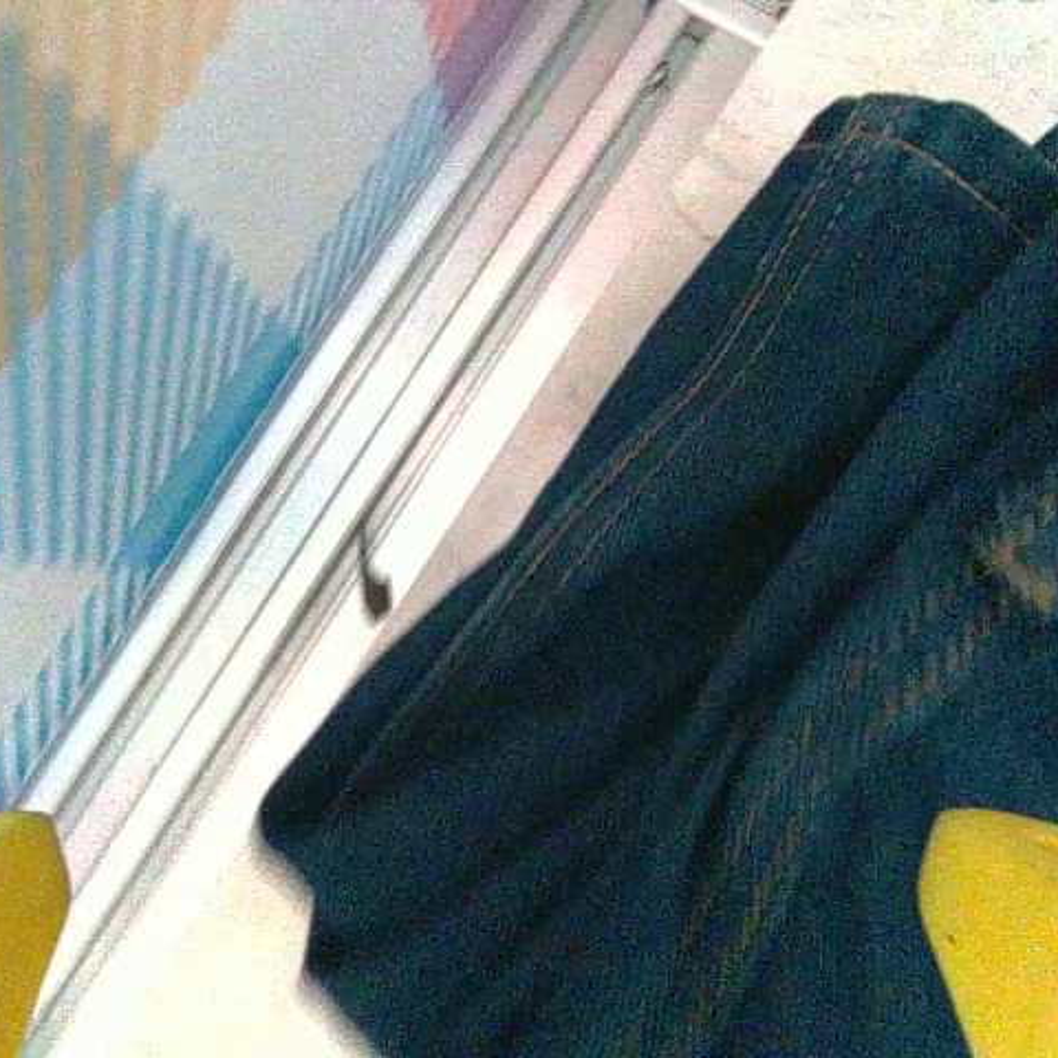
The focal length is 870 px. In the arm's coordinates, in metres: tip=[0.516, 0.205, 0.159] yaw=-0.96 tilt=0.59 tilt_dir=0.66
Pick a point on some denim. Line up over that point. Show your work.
Denim: at (854, 574)
Going straight down, the gripper lands at: (502, 783)
Gap right in the image ≈ 0.060 m
Gap up in the image ≈ 0.034 m
Image right, in the arm's axes = (cos(yaw), sin(yaw)) = (cos(-0.96), sin(-0.96)) = (0.574, -0.819)
Image up, in the arm's axes = (-sin(yaw), cos(yaw)) = (0.819, 0.574)
Move = gap right * image right + gap up * image up = 0.060 * (0.574, -0.819) + 0.034 * (0.819, 0.574) = (0.062, -0.030) m
Goal = tip + move = (0.516, 0.205) + (0.062, -0.030) = (0.578, 0.175) m
Distance to move = sqrt(0.062^2 + (-0.030)^2) = 0.069 m
Lined up to begin with (within 0.02 m)? 0.069 >= 0.02, so no
